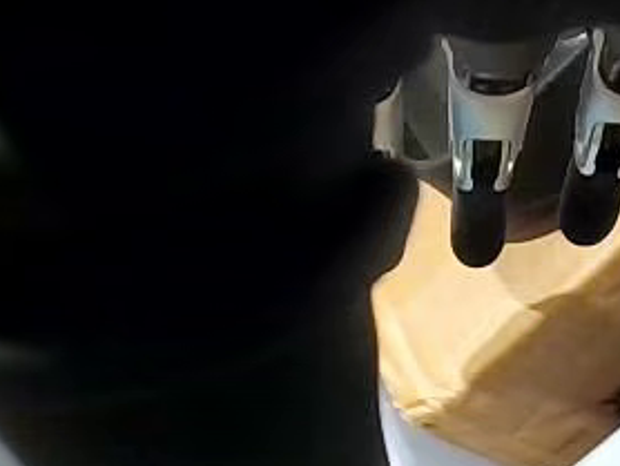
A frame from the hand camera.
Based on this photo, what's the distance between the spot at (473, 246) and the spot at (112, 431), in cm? 12
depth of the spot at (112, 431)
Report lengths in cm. 7
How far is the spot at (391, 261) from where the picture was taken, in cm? 7
